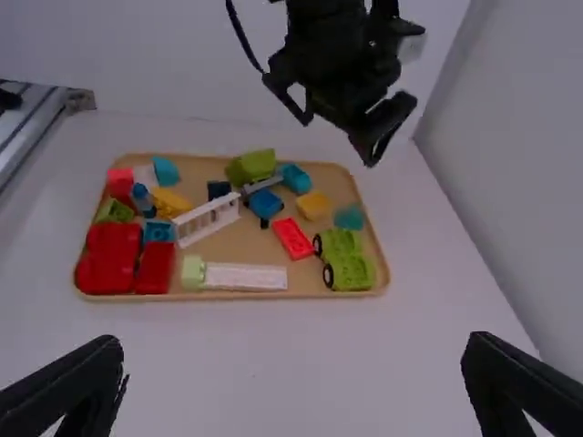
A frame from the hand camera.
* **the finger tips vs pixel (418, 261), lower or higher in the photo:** lower
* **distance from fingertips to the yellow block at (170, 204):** 400 mm
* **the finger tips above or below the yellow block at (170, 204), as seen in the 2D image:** below
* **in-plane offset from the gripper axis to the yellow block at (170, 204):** left 159 mm; down 106 mm
